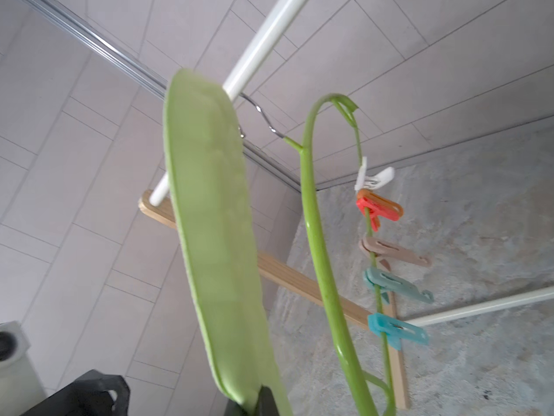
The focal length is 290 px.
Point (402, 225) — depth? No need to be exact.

About 0.63 m.

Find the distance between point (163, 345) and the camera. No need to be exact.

About 0.72 m.

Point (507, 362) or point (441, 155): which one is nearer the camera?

Point (507, 362).

